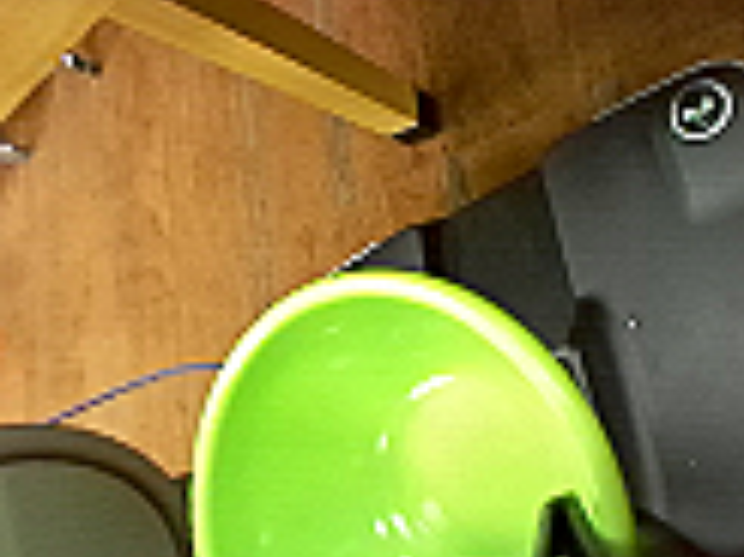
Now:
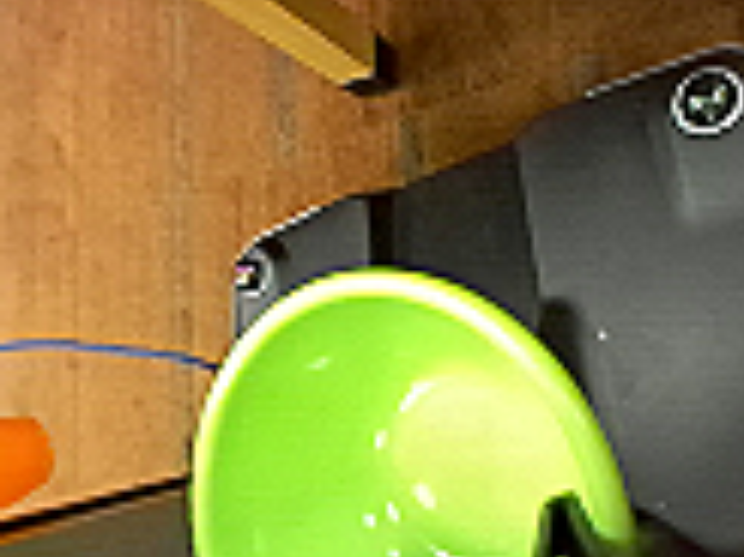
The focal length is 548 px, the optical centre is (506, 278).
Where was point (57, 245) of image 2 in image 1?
[160, 304]
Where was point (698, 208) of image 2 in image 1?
[700, 205]
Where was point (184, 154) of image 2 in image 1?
[261, 212]
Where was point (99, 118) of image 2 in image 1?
[188, 189]
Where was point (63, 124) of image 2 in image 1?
[157, 198]
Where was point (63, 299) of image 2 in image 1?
[168, 351]
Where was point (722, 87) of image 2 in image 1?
[709, 98]
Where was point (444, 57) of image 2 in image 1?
[478, 100]
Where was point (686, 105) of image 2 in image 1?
[681, 117]
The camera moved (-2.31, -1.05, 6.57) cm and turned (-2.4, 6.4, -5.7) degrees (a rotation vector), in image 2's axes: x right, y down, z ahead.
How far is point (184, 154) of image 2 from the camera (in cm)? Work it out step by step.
Same point in image 1: (261, 212)
Lens distortion: small
Corrected for the turn = (261, 212) rotated by (2.4, -6.4, 5.7) degrees = (191, 155)
Disparity in x = 191 - 184 = 7 px, too small to triangulate
Depth by eye: about 119.4 cm
